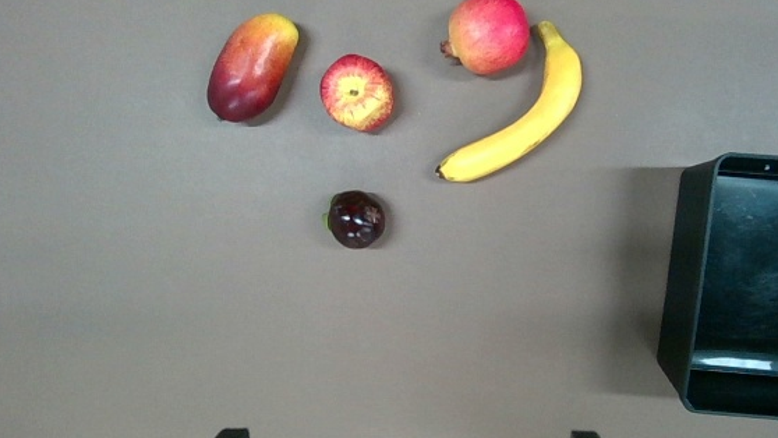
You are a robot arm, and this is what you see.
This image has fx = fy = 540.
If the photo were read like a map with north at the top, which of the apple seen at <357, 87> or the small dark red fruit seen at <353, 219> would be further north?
the apple
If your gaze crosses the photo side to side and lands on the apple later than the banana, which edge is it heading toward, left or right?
left
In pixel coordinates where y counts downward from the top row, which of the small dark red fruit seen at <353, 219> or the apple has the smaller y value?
the apple
